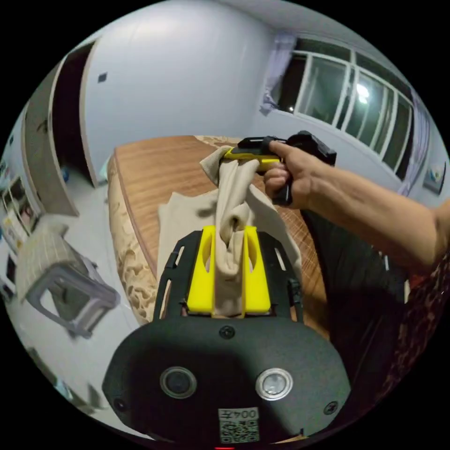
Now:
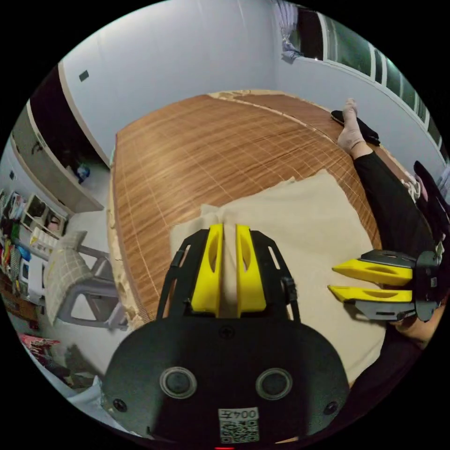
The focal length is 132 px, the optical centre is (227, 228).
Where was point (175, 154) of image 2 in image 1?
[172, 177]
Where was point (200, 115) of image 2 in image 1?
[188, 153]
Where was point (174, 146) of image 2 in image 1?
[171, 172]
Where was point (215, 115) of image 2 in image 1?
[200, 155]
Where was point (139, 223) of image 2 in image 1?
[149, 213]
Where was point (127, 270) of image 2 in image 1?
[138, 240]
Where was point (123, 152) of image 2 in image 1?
[125, 165]
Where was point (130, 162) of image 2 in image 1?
[135, 175]
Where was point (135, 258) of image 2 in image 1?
[146, 232]
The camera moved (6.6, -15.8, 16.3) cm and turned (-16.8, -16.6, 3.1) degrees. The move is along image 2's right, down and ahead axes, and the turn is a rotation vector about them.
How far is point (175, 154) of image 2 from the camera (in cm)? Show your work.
In image 1: (172, 177)
Lens distortion: too large to triangulate
Depth by eye ≈ 41.5 cm
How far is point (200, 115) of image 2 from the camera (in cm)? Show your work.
In image 1: (188, 153)
Lens distortion: too large to triangulate
Depth by eye ≈ 61.2 cm
